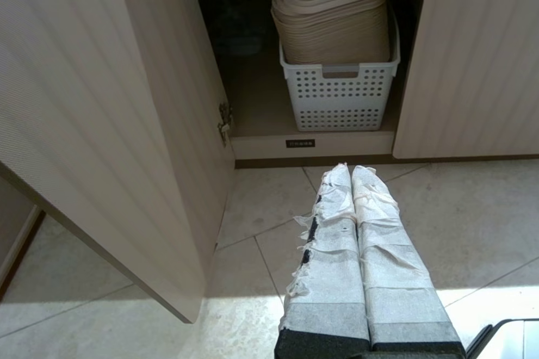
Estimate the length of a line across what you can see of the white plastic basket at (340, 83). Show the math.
True size ≈ 23.9 cm
Opposite edges: (289, 92), (395, 75)
Size in pixels = √((395 − 289)² + (92 − 75)²) = 107 px
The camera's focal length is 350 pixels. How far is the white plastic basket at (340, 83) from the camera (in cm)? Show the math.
Distance = focal length × true size / size in pixels = 350 × 23.9 / 107 = 78.2 cm
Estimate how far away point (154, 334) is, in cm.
71.3
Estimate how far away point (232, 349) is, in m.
0.69
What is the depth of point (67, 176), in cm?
35.2
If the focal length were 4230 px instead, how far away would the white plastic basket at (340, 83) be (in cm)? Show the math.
Distance = focal length × true size / size in pixels = 4230 × 23.9 / 107 = 944.8 cm
